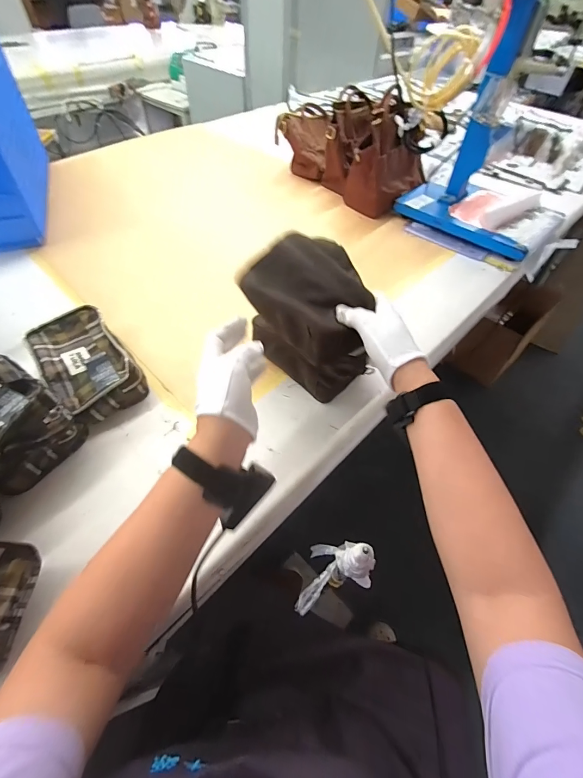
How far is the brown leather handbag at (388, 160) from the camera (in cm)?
92.0
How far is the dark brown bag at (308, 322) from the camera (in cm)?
49.1
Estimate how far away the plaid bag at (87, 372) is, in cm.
54.8
